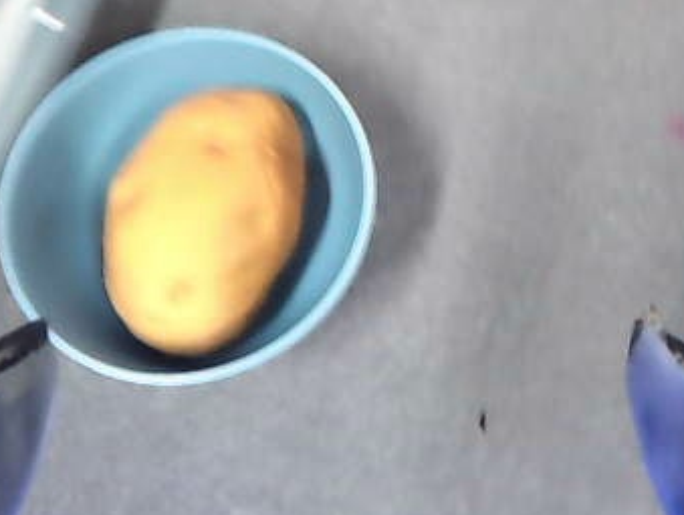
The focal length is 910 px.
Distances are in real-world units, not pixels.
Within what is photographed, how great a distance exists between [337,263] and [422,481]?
0.259 ft

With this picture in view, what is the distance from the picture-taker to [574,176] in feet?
1.11

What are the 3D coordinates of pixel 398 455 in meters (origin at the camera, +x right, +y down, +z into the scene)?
(0.019, 0.066, 0.316)

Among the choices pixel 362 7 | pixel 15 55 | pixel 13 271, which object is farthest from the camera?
pixel 362 7

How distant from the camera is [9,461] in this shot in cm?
9.5

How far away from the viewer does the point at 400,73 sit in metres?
0.36

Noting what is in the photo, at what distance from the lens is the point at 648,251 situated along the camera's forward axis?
0.33 metres

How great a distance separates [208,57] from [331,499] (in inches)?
6.18

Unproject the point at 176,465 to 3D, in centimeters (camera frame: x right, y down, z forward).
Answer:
(-5.7, 7.1, 32.2)

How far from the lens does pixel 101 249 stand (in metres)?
0.33

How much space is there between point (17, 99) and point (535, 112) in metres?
0.20

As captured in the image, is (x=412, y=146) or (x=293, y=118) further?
(x=412, y=146)

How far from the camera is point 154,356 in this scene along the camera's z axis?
0.30m

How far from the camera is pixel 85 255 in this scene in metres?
0.32

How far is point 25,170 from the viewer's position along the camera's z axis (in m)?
0.30

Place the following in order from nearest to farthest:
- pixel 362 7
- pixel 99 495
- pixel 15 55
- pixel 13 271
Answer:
pixel 13 271, pixel 99 495, pixel 15 55, pixel 362 7

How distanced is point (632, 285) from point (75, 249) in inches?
7.73

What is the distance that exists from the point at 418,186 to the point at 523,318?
0.204 feet

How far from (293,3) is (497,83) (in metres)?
0.09

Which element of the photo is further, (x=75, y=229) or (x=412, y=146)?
(x=412, y=146)

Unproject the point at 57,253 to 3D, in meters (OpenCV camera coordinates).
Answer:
(-0.097, -0.002, 0.311)

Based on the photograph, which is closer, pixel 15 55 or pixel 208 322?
pixel 208 322

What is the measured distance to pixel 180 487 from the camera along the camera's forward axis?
31.9 centimetres
